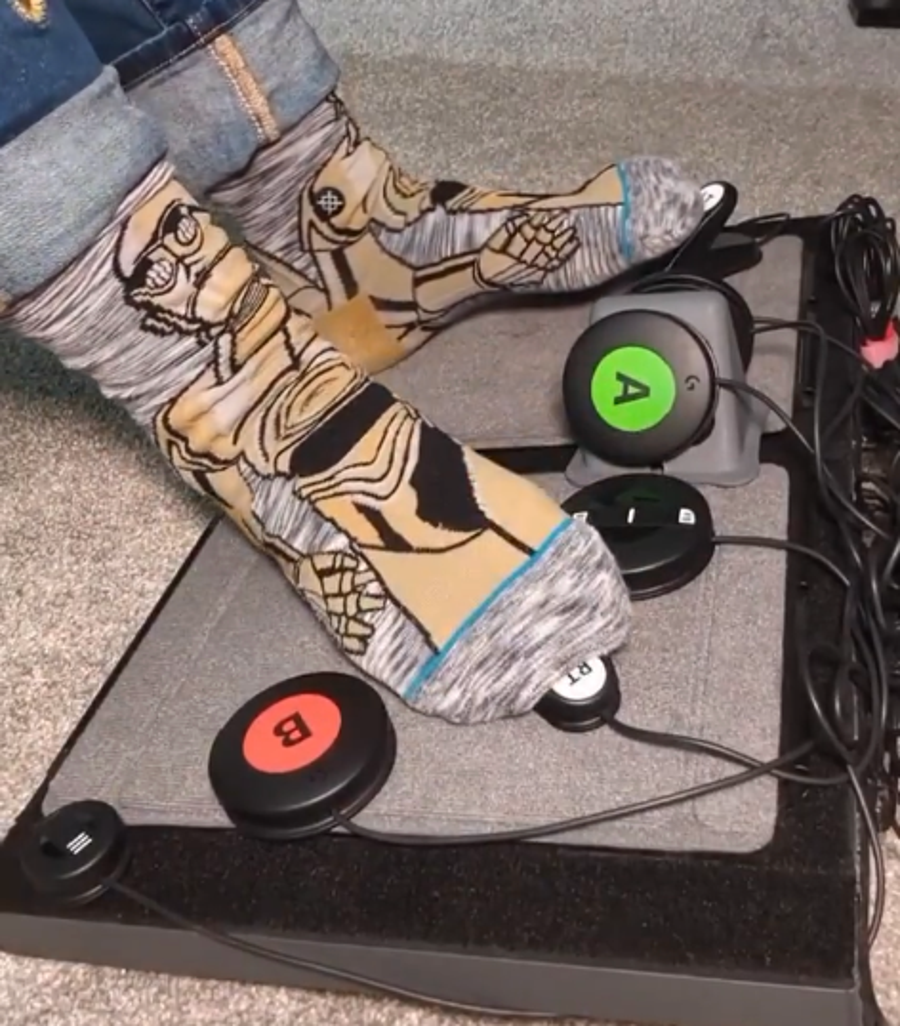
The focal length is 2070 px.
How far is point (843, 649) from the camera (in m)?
0.875
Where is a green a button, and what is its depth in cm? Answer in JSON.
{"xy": [634, 389], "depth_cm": 97.4}
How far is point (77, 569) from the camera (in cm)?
111.5
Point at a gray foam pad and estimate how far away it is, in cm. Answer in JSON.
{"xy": [487, 763], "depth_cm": 87.9}
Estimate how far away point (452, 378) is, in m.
1.122
